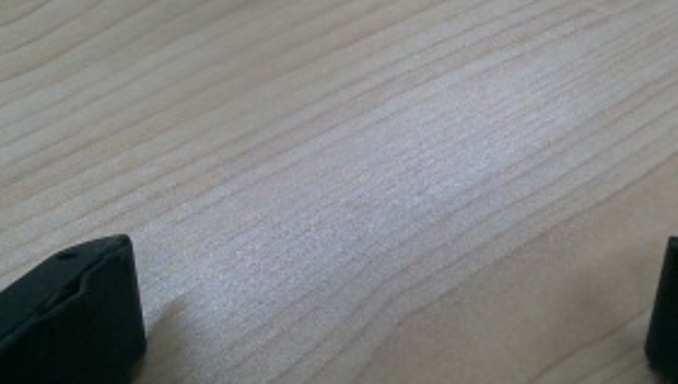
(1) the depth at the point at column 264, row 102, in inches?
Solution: 4.9
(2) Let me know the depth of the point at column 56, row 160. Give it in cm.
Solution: 11.6
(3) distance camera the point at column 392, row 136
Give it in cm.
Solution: 12.0
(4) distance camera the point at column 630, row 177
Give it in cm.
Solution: 11.5
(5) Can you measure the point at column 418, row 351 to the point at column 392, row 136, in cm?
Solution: 4.9
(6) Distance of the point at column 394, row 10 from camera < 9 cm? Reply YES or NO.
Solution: NO.
